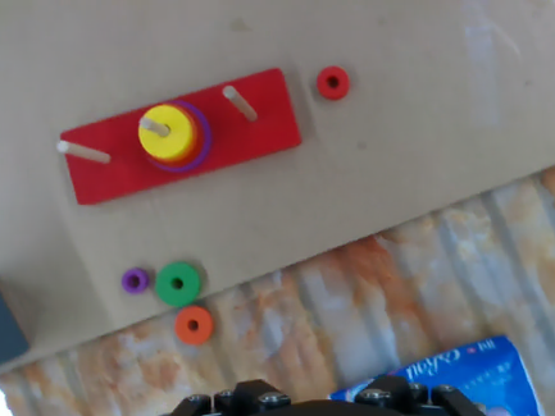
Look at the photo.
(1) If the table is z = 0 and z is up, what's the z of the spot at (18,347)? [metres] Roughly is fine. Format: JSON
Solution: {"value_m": 0.02}
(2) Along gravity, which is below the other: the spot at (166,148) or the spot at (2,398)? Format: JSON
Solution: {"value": "spot at (2,398)"}
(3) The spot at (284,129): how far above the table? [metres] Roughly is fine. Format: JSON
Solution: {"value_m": 0.02}
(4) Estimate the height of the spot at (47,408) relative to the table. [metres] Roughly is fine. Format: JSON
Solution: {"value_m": 0.00}
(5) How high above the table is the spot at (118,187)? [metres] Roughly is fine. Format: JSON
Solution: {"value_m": 0.02}
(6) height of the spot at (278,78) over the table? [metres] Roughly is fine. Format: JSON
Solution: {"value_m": 0.02}
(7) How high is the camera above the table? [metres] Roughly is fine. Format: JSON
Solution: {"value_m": 0.45}
